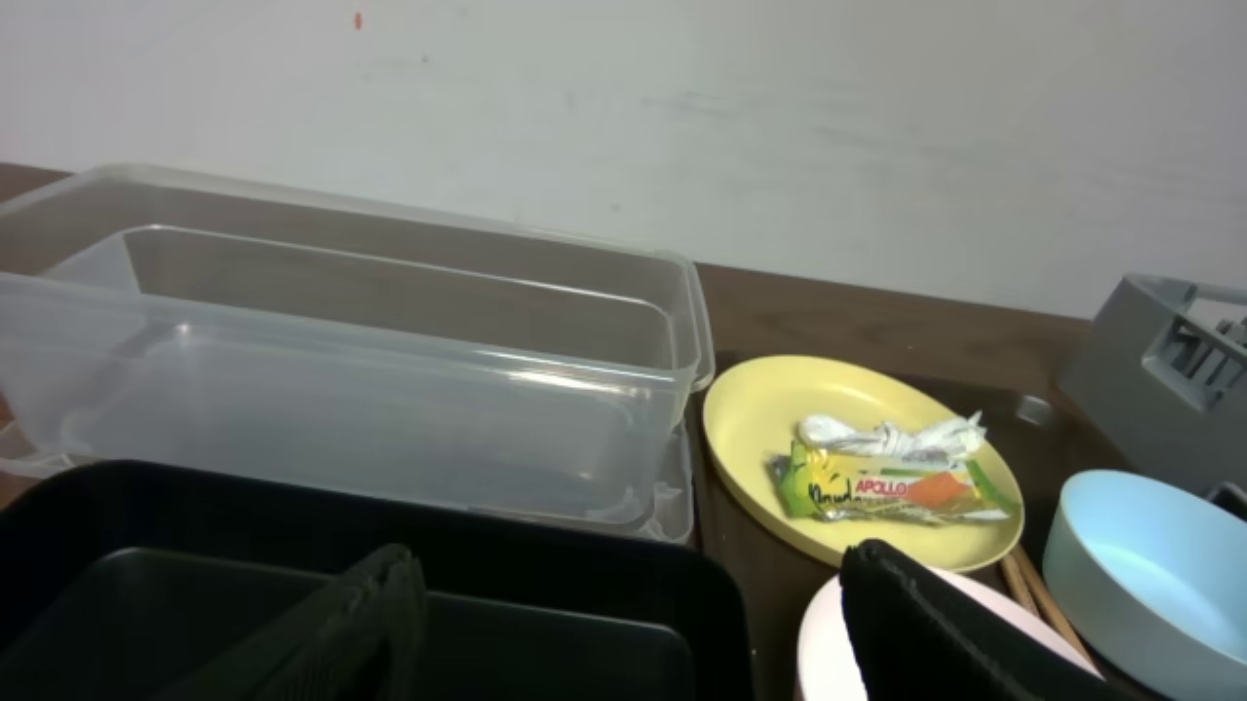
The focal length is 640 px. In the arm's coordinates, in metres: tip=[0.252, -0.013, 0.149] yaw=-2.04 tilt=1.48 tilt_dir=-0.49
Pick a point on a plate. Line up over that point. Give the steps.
Plate: pixel (782, 388)
Going straight down, the gripper lands: below the picture
Offset right in the picture ≈ 0.133 m
Offset up in the picture ≈ 0.290 m
Picture right, in the arm's axes = (cos(yaw), sin(yaw)) = (cos(-2.04), sin(-2.04)) = (-0.452, -0.892)
Picture up, in the arm's axes = (-sin(yaw), cos(yaw)) = (0.892, -0.452)
Move = offset right × picture right + offset up × picture up = 0.133 × (-0.452, -0.892) + 0.290 × (0.892, -0.452) = (0.199, -0.250) m
New position = tip + move = (0.252, -0.013) + (0.199, -0.250) = (0.451, -0.263) m
Length of the move = √(0.199² + (-0.250)²) = 0.320 m
Already lined up (within 0.02 m)? 0.320 ≥ 0.02, so no
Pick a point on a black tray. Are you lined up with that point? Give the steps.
Black tray: pixel (158, 553)
Going straight down, the gripper lands: below the picture
Offset right in the picture ≈ -0.166 m
Offset up in the picture ≈ 0.113 m
Picture right, in the arm's axes = (cos(yaw), sin(yaw)) = (cos(-2.04), sin(-2.04)) = (-0.452, -0.892)
Picture up, in the arm's axes = (-sin(yaw), cos(yaw)) = (0.892, -0.452)
Move = offset right × picture right + offset up × picture up = -0.166 × (-0.452, -0.892) + 0.113 × (0.892, -0.452) = (0.176, 0.097) m
New position = tip + move = (0.252, -0.013) + (0.176, 0.097) = (0.428, 0.084) m
Length of the move = √(0.176² + 0.097²) = 0.201 m
Lined up (within 0.02 m)? 0.201 ≥ 0.02, so no
